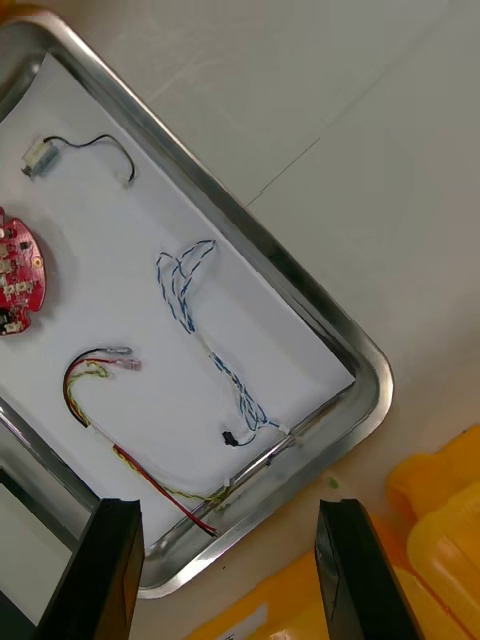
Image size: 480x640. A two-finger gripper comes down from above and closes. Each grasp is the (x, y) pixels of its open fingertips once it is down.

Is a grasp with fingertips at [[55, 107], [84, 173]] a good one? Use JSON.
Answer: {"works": false, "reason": "misses"}

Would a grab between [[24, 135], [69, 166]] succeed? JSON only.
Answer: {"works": true}

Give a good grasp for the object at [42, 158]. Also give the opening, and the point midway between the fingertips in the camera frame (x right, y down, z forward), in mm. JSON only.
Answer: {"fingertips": [[22, 143], [61, 173]], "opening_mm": 34, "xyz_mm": [-131, -111, 270]}

